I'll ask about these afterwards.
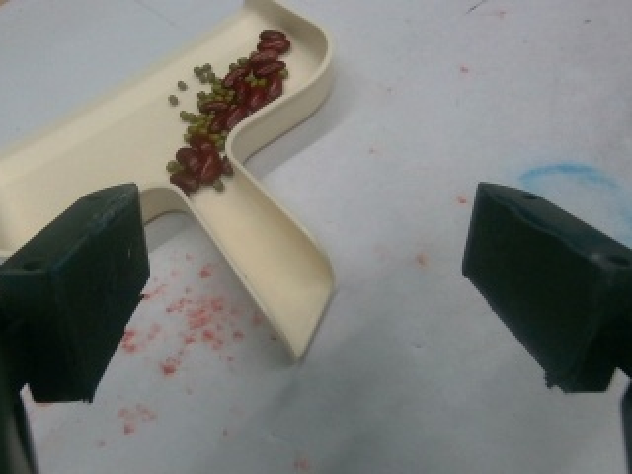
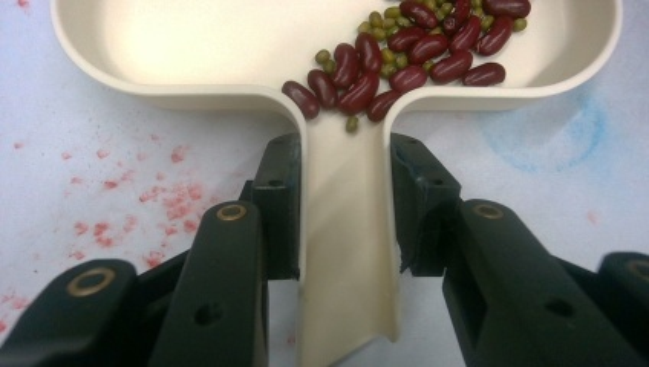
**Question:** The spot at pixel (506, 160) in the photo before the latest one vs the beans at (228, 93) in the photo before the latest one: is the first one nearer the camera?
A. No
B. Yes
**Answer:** B

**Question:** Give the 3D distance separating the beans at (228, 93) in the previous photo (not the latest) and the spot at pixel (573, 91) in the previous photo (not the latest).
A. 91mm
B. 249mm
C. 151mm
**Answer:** C

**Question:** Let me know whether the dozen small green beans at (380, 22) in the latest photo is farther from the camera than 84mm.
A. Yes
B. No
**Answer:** A

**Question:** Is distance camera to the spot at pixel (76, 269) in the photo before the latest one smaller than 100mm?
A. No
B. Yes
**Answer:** B

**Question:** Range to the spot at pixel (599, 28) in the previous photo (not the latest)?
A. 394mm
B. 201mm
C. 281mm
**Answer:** B

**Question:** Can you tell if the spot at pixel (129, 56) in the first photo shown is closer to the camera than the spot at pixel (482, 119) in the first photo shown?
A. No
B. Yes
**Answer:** A

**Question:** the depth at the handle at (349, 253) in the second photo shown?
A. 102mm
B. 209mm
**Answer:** A

